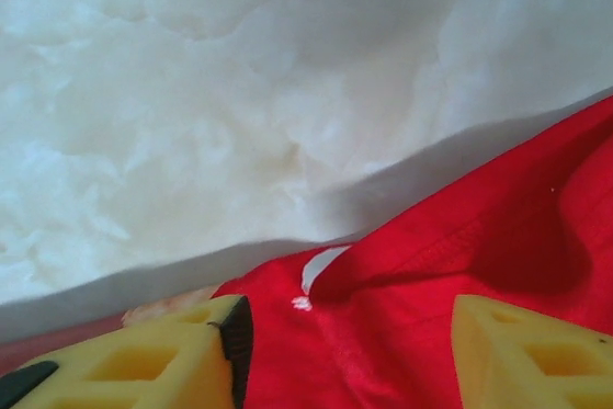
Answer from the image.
**Question:** The distance from the gripper fingertips to the red cloth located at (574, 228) is what (millimetres)? Reply in plain English.
**Answer:** That's about 73 mm.

